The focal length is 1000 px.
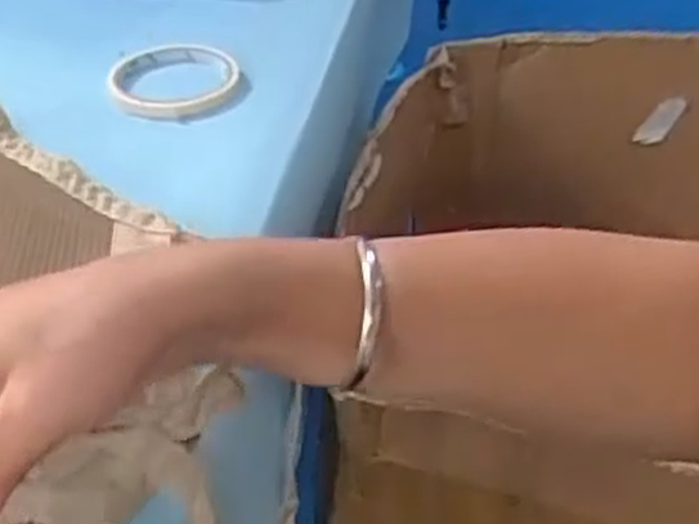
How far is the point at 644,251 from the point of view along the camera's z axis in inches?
15.39

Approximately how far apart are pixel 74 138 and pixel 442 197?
0.313 metres

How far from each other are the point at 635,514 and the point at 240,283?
244 millimetres

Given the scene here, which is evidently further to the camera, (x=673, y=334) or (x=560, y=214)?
(x=560, y=214)

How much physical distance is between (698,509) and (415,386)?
17.7 cm

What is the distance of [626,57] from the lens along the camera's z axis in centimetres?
79.6

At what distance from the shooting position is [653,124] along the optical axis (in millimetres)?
830

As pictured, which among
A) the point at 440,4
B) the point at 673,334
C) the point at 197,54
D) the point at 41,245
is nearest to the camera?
the point at 673,334

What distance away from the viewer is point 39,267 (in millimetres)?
499

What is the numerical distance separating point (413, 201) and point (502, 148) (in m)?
0.082

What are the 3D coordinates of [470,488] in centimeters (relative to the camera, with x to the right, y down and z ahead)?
(5.7, 11.1, 51.8)

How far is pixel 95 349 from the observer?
0.327m

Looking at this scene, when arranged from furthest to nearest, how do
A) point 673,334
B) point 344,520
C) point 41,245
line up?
point 344,520, point 41,245, point 673,334

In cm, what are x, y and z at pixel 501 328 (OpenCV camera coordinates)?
(5.1, 2.3, 36.9)

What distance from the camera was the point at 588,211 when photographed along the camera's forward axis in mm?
871

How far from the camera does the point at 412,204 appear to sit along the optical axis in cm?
85.1

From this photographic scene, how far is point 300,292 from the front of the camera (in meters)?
0.355

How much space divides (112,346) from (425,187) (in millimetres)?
539

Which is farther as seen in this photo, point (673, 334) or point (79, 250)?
point (79, 250)

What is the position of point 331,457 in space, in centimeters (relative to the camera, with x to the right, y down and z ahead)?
(-1.2, 10.9, 57.4)

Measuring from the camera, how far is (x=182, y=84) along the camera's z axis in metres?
0.676

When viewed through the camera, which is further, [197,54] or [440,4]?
[440,4]

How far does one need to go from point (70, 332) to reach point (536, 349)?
163 millimetres
